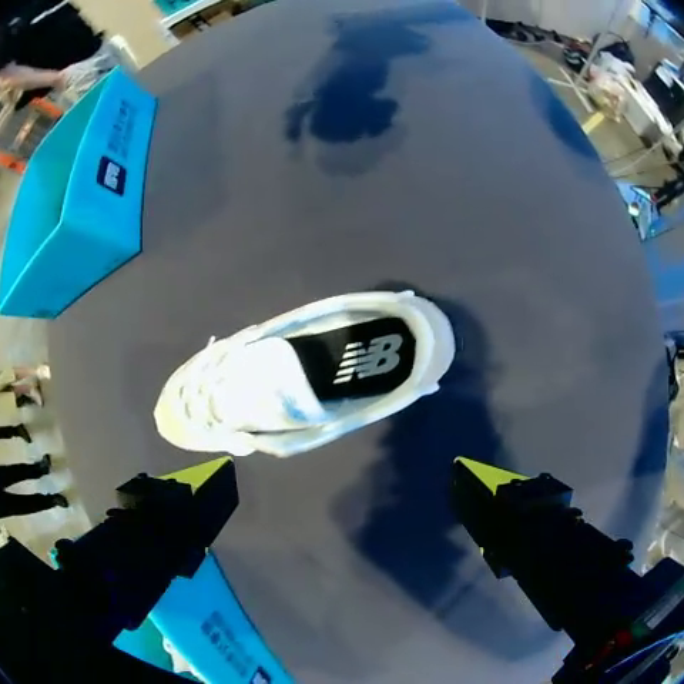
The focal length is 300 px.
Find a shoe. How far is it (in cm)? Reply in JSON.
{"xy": [327, 369], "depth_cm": 24.3}
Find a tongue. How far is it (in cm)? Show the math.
Position in the image: (260, 392)
Endpoints: (236, 350), (280, 430)
Size in the image = √((280 − 236)² + (430 − 350)²) = 91 px
True size ≈ 6.1 cm
Distance from the camera = focal length × true size ÷ size in the image = 300 × 6.1 ÷ 91 = 20.1 cm
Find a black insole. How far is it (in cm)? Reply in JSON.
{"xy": [362, 359], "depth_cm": 23.8}
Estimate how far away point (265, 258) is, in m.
0.30
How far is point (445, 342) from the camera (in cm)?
17.3
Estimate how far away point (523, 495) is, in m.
0.06
